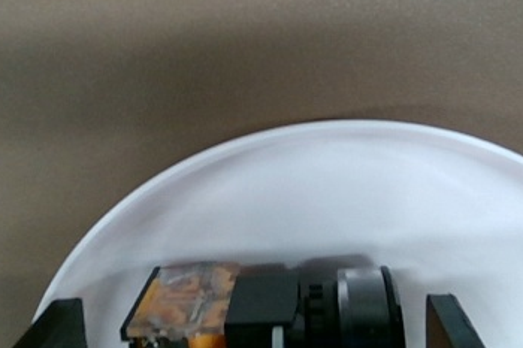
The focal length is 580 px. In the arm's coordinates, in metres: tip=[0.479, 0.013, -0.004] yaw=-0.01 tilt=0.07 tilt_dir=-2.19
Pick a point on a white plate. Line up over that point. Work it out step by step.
White plate: pixel (466, 220)
Spot straight below the gripper: (255, 306)
Error right in the picture ≈ 0.058 m
Error up in the picture ≈ 0.028 m
Picture right, in the arm's axes = (cos(yaw), sin(yaw)) = (cos(-0.01), sin(-0.01)) = (1.000, -0.010)
Picture up, in the arm's axes = (-sin(yaw), cos(yaw)) = (0.010, 1.000)
Move = error right * picture right + error up * picture up = 0.058 * (1.000, -0.010) + 0.028 * (0.010, 1.000) = (0.058, 0.027) m
Target = tip + move = (0.479, 0.013) + (0.058, 0.027) = (0.537, 0.040) m
Distance to move = sqrt(0.058^2 + 0.027^2) = 0.064 m
Lined up already (within 0.02 m)? 0.064 >= 0.02, so no
